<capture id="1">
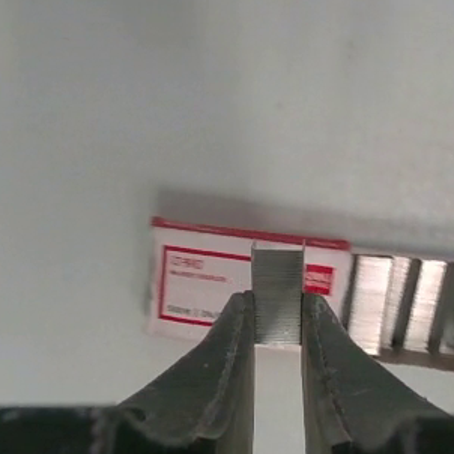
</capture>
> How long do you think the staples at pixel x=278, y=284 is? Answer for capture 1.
25 millimetres.
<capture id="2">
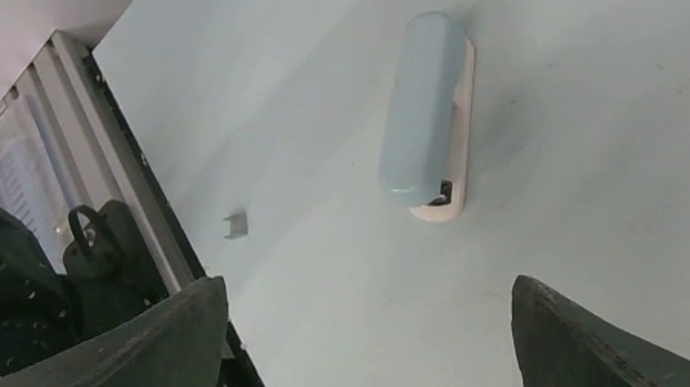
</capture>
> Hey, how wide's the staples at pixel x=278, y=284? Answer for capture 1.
11 millimetres.
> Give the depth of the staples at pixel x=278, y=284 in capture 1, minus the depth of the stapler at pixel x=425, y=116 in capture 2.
-148 millimetres.
